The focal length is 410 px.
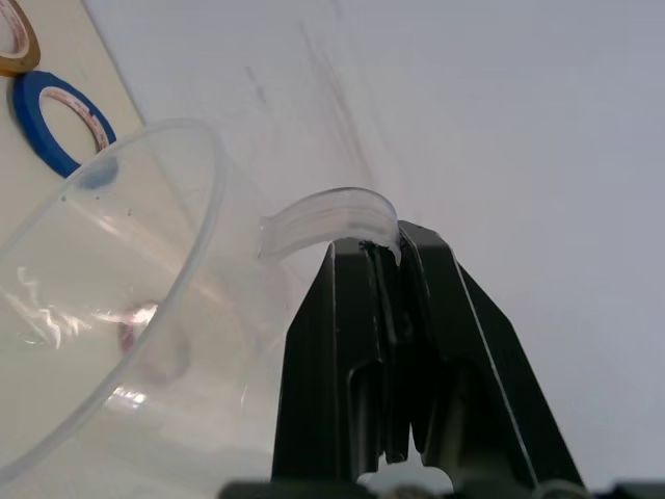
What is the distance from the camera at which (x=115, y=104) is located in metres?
0.542

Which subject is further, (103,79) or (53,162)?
(103,79)

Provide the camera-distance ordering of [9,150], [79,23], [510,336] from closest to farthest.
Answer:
[510,336]
[9,150]
[79,23]

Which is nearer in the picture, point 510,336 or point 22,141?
point 510,336

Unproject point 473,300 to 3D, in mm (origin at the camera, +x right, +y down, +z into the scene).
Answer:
(23, 9, 65)

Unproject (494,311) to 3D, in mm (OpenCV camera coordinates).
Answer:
(26, 10, 64)

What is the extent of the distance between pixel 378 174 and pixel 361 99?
0.343 feet

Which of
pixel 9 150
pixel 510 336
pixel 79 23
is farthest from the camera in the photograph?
pixel 79 23

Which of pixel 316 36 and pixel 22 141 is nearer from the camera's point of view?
pixel 22 141

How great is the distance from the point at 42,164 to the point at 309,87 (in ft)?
1.112

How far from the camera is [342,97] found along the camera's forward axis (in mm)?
559

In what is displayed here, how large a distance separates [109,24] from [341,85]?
13.30 inches

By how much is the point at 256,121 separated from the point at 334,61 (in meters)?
0.136

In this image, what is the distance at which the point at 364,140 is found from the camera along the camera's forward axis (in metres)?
0.568

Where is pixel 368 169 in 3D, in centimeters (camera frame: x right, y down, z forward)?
(5.0, -10.8, 57.5)

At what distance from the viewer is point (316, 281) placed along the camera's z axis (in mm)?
69

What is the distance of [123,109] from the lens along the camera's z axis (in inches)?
21.86

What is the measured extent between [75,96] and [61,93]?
1.8 centimetres

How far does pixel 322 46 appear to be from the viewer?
54.6 cm

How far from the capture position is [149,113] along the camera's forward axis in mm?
587

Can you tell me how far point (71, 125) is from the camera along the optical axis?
16.56 inches

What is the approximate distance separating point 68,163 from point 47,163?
0.056ft

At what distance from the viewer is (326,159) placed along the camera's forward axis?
0.579 metres
